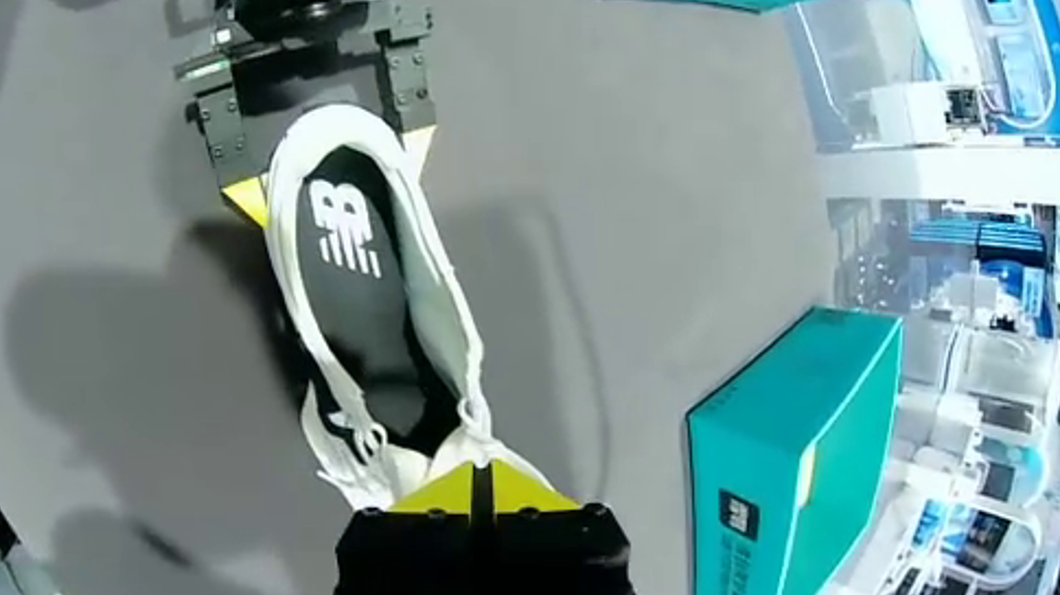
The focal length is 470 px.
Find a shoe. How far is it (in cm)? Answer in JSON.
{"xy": [397, 416], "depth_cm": 27.4}
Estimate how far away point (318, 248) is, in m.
0.241
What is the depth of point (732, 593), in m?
0.420
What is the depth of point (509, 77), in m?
0.315
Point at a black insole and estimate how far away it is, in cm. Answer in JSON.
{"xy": [349, 241], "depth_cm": 24.7}
